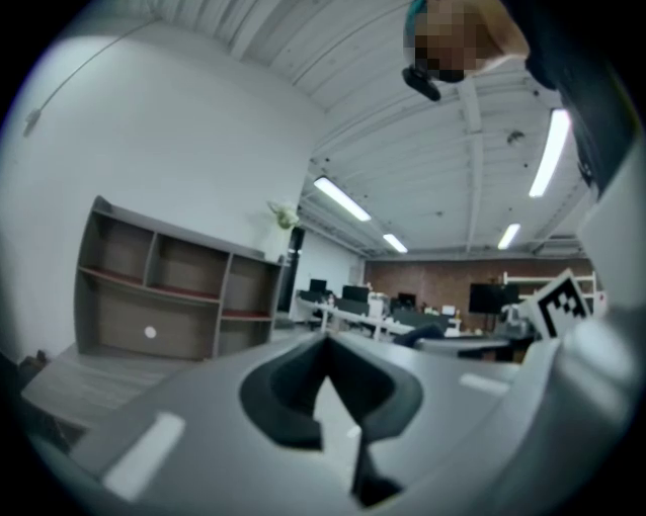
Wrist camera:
Next, the distance between the surface at column 440, row 137 and the surface at column 430, row 215. [m]
Answer:
1.84
Estimate the distance between the camera and the surface at column 457, row 202. [m]
Answer:
2.10
Compute the norm of the vector from the surface at column 411, row 244 to the surface at column 457, row 202. [m]
Answer:
2.37
Is the surface at column 321, row 320 nearer than 9 m to the camera or not?
Answer:
yes
Relative to the surface at column 255, row 219, how far back does the surface at column 411, row 244 sit in m?
Answer:
3.57
Where along the depth axis is the surface at column 440, row 137, counting from the camera in m?
Answer:
1.17
Depth of the surface at column 430, row 215 minus depth of the surface at column 188, row 272 in m?
Answer:
2.13
